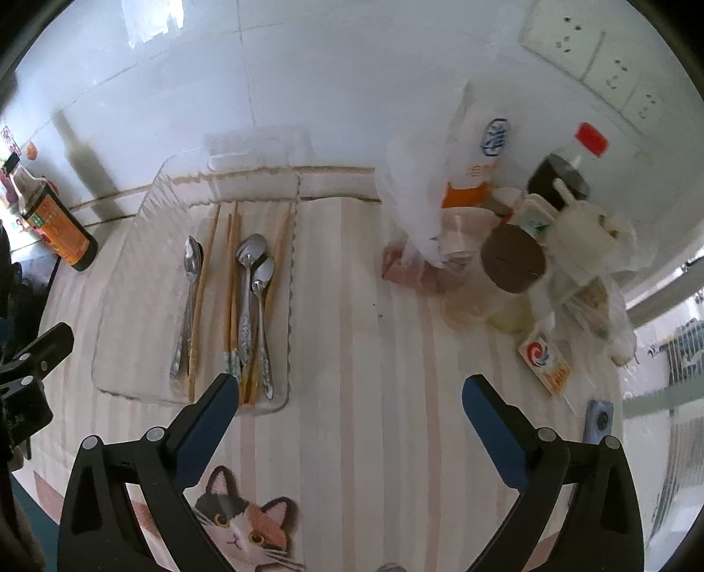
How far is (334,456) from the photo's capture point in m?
0.22

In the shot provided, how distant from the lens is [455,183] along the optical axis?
0.21m

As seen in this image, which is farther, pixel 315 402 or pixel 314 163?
pixel 314 163

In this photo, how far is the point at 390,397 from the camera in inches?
9.68

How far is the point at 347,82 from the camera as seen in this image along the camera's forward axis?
0.19 metres

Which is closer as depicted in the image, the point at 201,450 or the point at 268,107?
the point at 201,450

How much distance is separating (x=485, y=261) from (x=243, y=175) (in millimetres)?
287

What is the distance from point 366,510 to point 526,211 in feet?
1.02

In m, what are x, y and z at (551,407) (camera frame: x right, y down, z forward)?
(0.243, 0.136, 0.248)

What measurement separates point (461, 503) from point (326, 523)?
14.0 cm

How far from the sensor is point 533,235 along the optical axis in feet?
0.63

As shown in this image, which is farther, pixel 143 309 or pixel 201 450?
pixel 143 309

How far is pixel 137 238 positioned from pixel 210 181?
0.14m

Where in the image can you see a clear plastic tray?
(132, 392)

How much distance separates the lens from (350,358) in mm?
258

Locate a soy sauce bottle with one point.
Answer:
[53,220]

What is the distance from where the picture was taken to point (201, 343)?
0.817 feet

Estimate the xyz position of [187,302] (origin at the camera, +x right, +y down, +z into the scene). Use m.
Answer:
(-0.188, 0.006, 0.264)

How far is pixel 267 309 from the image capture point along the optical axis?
26.8cm

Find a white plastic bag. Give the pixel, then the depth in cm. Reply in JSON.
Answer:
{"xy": [423, 176], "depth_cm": 20.3}
